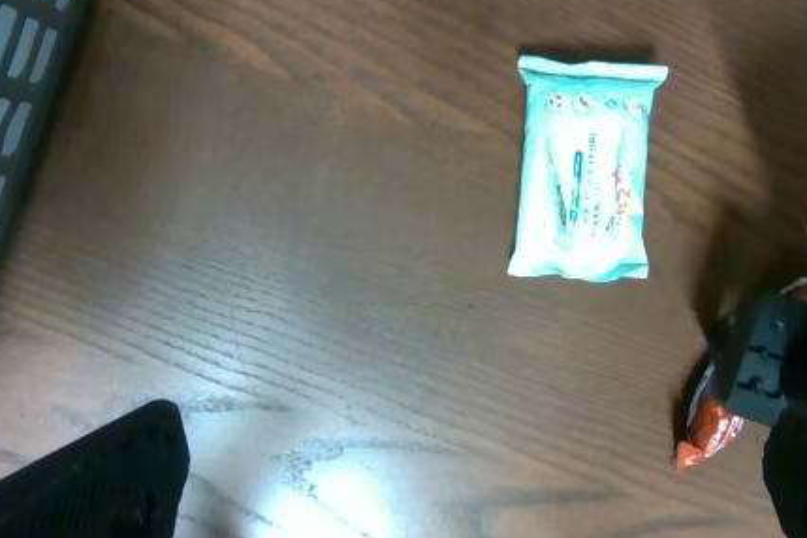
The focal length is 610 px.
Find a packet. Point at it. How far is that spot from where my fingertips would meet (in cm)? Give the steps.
Where the fingertips would meet: pixel (465, 437), depth ≈ 9.5 cm
Packet: pixel (578, 232), depth ≈ 35.9 cm
Ahead = object depth - fingertip depth = 35.9 - 9.5 = 26.4 cm
Right of the fingertips ≈ 6.4 cm
Down from the fingertips ≈ -2.7 cm
Total distance = √(ahead² + right² + down²) = √(26.4² + 6.4² + (-2.7)²) = 27.3 cm
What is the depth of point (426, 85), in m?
0.36
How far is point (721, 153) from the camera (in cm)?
40.2
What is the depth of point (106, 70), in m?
0.33
